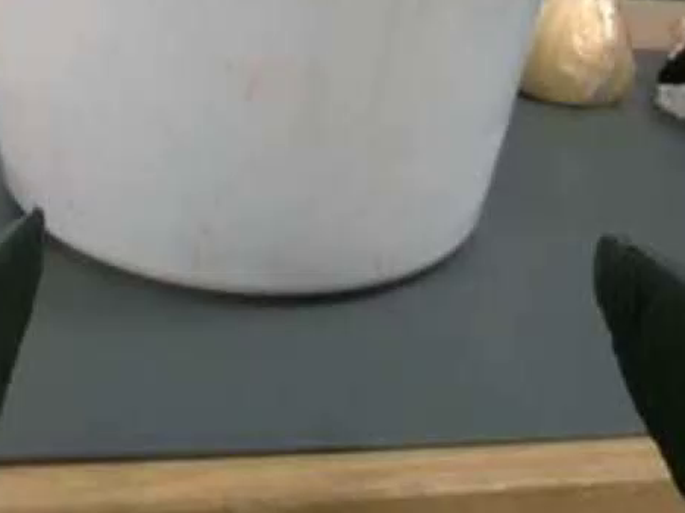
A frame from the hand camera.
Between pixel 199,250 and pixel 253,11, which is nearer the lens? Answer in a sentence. Comparing pixel 253,11 with pixel 199,250, the nearer to the camera is pixel 253,11.
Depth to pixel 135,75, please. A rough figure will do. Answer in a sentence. Pixel 135,75 is at a depth of 7in.
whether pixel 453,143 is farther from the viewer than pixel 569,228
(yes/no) No.
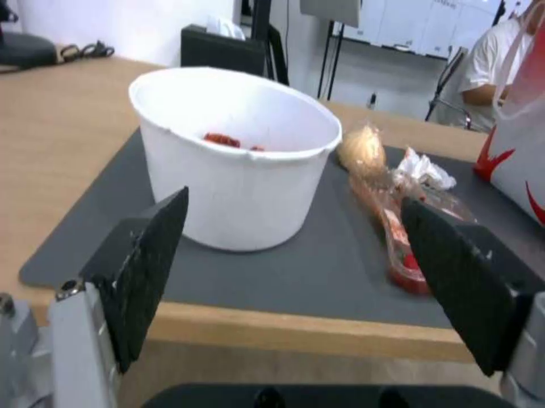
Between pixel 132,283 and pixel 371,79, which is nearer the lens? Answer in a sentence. Comparing pixel 371,79 with pixel 132,283, the nearer to the camera is pixel 132,283.
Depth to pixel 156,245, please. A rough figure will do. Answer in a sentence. Pixel 156,245 is at a depth of 4in.
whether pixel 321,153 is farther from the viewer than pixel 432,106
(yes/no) No.
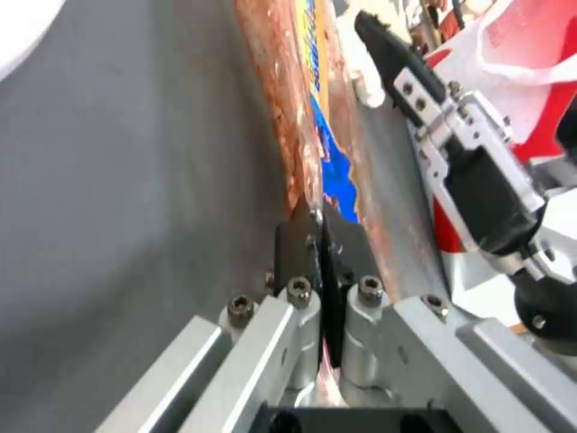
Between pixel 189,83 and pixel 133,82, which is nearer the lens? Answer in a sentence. Comparing pixel 133,82 with pixel 189,83, the nearer to the camera is pixel 133,82.
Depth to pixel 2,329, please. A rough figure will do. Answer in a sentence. Pixel 2,329 is at a depth of 3in.
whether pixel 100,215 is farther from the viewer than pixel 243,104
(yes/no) No.
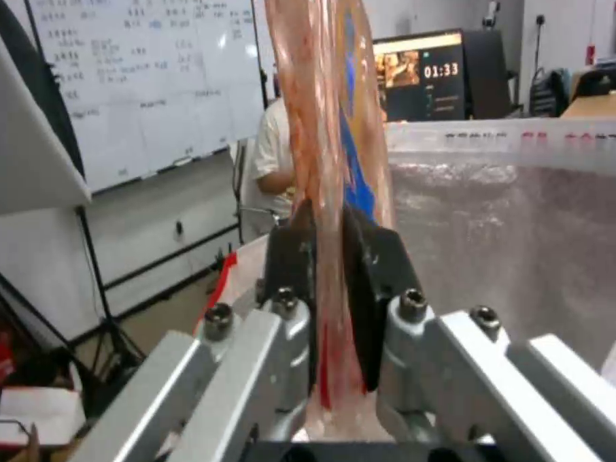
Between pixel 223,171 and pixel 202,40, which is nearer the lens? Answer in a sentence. Comparing pixel 202,40 with pixel 223,171, the nearer to the camera is pixel 202,40.
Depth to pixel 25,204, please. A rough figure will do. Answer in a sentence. Pixel 25,204 is at a depth of 50in.
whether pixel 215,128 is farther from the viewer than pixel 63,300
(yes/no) Yes.
